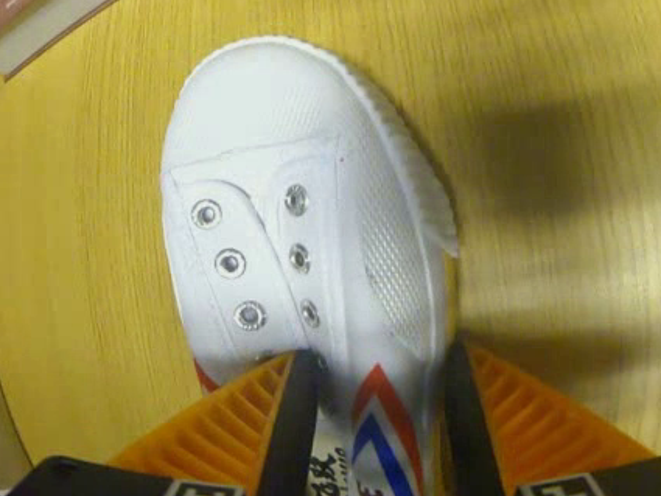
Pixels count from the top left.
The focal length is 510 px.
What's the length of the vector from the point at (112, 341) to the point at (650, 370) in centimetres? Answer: 24.2
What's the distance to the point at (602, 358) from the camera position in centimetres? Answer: 15.1
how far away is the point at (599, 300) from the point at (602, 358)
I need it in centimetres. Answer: 2.3
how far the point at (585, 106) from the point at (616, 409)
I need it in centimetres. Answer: 12.1
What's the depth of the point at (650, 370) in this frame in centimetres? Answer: 14.4
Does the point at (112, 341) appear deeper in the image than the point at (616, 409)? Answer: Yes
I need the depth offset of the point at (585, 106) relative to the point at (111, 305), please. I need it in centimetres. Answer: -9.9
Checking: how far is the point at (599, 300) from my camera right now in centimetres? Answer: 15.1
